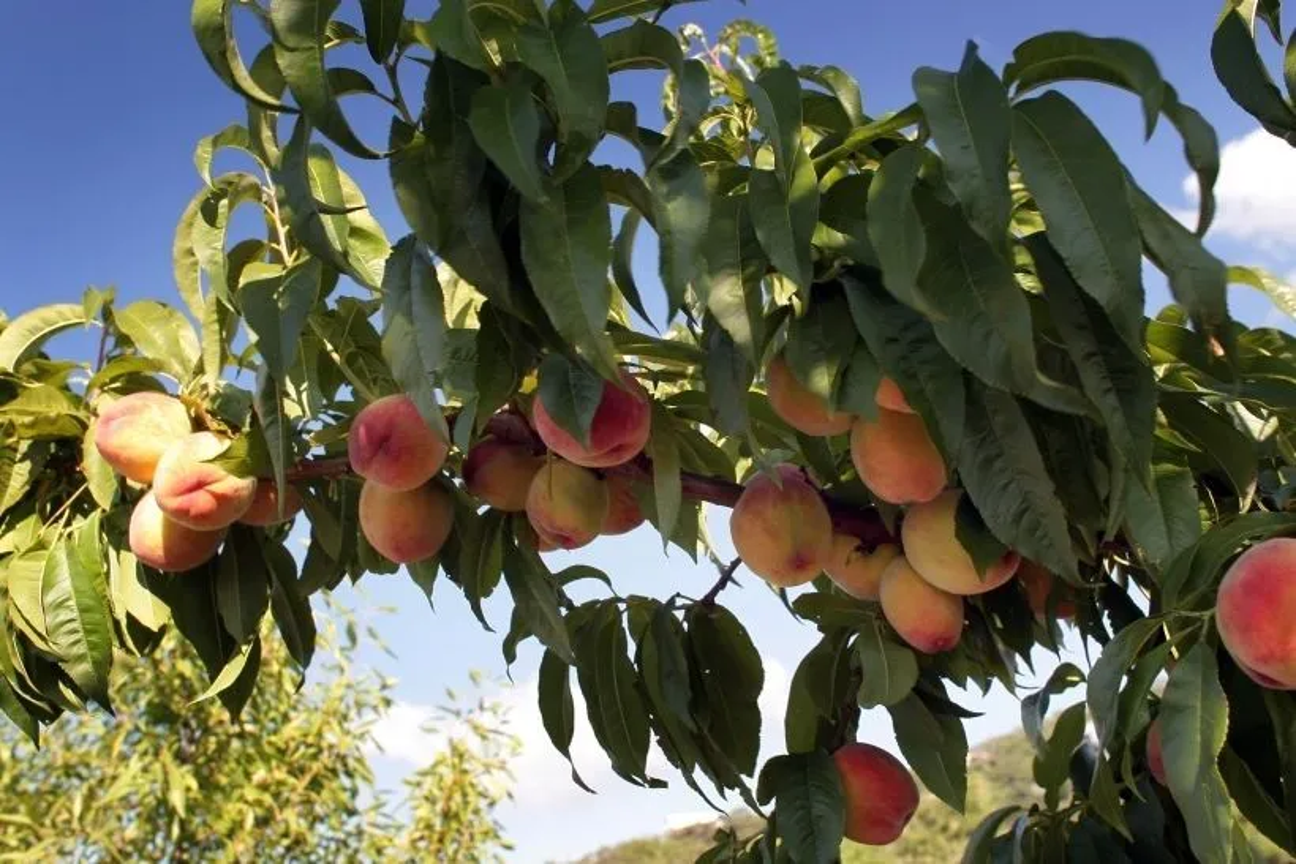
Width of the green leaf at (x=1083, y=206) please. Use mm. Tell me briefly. 44 millimeters, roughly.
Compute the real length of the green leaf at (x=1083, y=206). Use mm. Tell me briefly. My estimate is 133 millimeters.
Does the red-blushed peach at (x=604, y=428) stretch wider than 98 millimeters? Nope
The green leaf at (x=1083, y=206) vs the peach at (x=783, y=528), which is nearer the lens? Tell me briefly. The green leaf is in front.
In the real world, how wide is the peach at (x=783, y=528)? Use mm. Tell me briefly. The peach at (x=783, y=528): about 64 millimeters.
